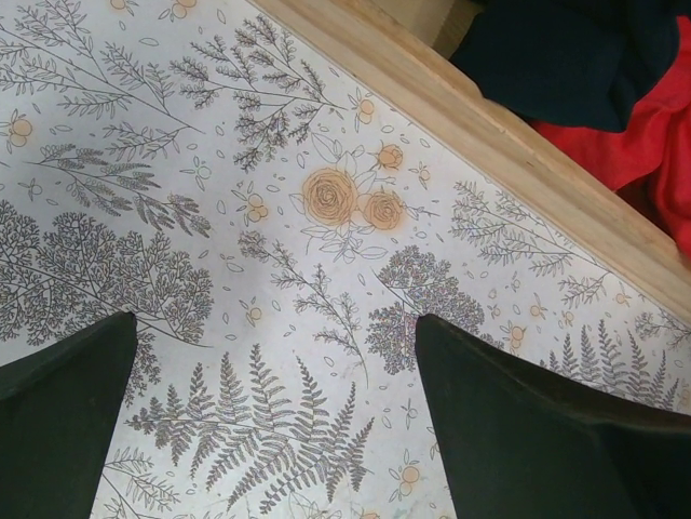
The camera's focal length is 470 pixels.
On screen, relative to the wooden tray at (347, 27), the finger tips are lower.
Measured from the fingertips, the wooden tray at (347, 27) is 21.5 centimeters away.
